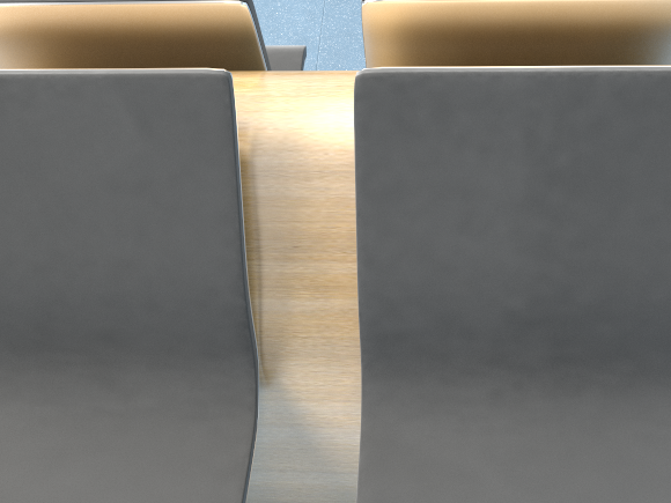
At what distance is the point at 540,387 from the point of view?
5.07ft

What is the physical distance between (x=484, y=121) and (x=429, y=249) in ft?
0.64

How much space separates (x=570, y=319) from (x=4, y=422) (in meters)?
0.87

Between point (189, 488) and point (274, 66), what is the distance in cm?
96

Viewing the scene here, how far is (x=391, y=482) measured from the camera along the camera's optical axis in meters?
1.49

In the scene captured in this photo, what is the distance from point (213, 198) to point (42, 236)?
259 millimetres

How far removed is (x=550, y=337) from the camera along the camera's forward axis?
1483 mm

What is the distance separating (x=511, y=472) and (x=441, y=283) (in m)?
0.30

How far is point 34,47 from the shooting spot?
5.23 feet

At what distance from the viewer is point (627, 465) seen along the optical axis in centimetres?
149

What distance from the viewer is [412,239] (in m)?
1.41

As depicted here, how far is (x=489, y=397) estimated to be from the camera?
155 cm

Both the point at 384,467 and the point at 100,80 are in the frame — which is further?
the point at 384,467

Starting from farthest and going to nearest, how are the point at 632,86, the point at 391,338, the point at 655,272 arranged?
the point at 391,338, the point at 655,272, the point at 632,86

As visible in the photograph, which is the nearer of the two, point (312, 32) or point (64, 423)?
point (64, 423)

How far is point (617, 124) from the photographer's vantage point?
1314 millimetres

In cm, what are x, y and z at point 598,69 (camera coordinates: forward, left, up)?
(129, -33, 23)

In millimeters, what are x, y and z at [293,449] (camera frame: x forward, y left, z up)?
(1686, 69, -321)

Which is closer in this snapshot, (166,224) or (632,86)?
(632,86)

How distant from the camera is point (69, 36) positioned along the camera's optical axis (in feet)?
5.11

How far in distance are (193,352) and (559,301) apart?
0.55 m

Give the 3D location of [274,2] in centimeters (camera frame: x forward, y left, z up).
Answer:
(299, 18, 73)

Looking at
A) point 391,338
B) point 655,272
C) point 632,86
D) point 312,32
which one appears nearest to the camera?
point 632,86
